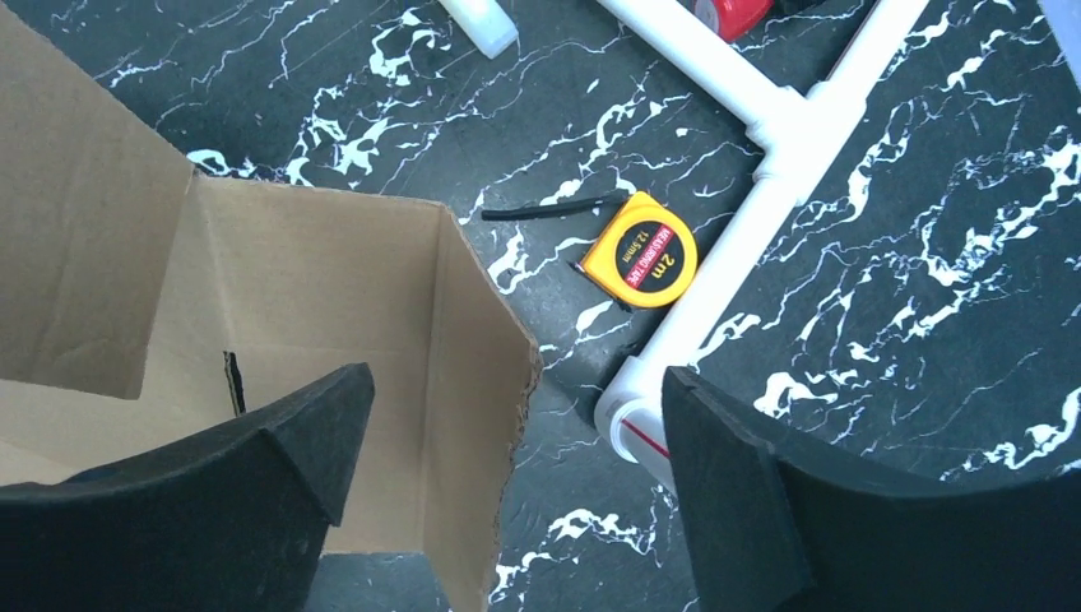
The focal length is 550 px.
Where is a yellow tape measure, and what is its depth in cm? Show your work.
Location: (640, 262)
Edge pixels: (606, 227), (686, 287)
Apparent size = sqrt((686 - 606)^2 + (287 - 227)^2) = 100 px
Real size ≈ 5.7 cm
Depth = focal length * real size / apparent size = 550 * 5.7 / 100 = 31.4 cm
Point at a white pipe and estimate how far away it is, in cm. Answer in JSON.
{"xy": [801, 133], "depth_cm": 30.9}
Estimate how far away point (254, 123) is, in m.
0.296
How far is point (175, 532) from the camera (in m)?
0.069
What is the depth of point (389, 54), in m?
0.304
